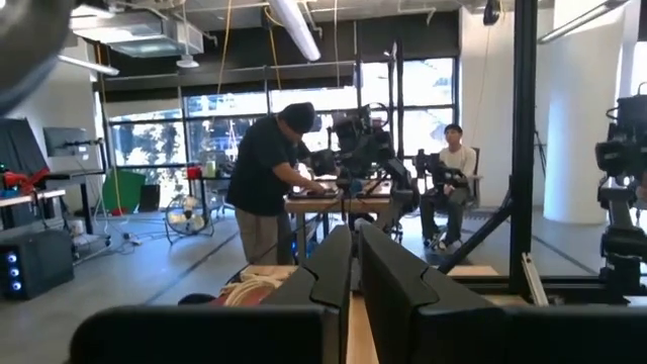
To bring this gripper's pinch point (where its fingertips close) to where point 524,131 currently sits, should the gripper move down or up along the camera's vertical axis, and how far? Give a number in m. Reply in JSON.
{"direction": "up", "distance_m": 0.143}

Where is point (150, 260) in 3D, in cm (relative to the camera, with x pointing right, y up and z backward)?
(-197.9, -84.4, -367.0)

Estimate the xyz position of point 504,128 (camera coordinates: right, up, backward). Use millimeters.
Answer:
(2501, 790, -4540)

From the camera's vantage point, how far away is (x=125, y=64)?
5213 mm

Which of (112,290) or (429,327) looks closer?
(429,327)

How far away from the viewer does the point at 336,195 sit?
225.7 centimetres

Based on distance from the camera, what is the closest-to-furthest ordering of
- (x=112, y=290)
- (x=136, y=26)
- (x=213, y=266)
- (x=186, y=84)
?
(x=112, y=290)
(x=213, y=266)
(x=136, y=26)
(x=186, y=84)

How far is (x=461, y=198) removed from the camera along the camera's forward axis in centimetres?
331.9

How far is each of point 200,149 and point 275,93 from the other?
1.505 meters

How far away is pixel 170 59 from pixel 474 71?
4.591 metres

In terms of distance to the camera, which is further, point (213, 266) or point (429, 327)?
point (213, 266)

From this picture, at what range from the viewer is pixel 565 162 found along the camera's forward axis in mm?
4052

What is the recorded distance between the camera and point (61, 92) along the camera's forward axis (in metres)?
4.493

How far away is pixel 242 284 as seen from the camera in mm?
747

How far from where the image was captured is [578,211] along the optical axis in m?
4.040

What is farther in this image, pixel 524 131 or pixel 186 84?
pixel 186 84

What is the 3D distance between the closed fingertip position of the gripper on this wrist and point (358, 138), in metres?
0.633

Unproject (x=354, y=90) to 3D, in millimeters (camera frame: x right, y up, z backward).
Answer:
(434, 1437, -4956)

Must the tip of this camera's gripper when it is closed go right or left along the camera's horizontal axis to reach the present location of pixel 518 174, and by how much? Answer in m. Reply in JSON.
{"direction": "right", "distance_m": 0.442}

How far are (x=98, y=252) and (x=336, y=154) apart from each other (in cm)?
432.8

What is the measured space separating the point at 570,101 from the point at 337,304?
500.6 cm

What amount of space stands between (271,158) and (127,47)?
442.7 cm

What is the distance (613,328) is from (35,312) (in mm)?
3639

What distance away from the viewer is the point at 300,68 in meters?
5.014

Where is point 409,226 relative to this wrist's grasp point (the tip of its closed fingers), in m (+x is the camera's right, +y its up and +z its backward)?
(1.078, -0.516, -4.121)

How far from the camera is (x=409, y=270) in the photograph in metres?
0.073

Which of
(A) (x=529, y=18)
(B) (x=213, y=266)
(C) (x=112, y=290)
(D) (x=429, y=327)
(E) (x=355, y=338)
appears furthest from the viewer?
(B) (x=213, y=266)
